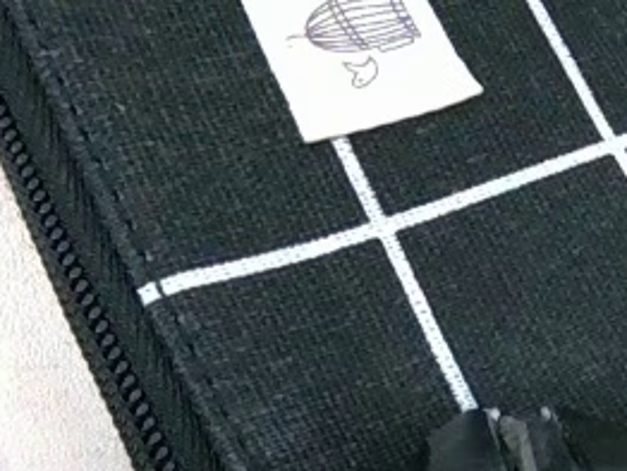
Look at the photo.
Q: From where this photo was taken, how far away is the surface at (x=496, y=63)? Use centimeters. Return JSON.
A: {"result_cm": 13.0}
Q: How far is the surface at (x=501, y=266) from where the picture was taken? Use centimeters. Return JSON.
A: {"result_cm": 11.2}
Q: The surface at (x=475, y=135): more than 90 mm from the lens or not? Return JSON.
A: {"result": true}
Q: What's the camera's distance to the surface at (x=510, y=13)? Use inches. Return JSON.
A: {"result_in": 5.3}
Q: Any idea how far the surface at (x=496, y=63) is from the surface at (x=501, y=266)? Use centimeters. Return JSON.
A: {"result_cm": 3.2}
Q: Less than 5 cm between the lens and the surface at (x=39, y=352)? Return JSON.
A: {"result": false}
